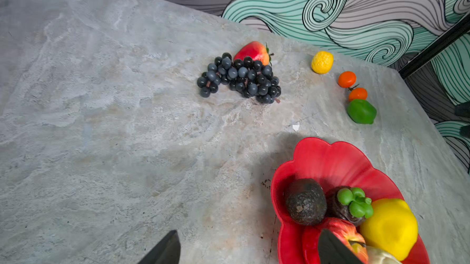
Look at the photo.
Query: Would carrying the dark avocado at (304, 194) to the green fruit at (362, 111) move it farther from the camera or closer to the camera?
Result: farther
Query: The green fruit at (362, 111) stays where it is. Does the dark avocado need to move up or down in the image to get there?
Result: up
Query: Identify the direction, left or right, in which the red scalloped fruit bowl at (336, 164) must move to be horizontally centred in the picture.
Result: left
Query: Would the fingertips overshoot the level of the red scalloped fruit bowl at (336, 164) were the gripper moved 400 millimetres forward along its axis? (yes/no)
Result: yes
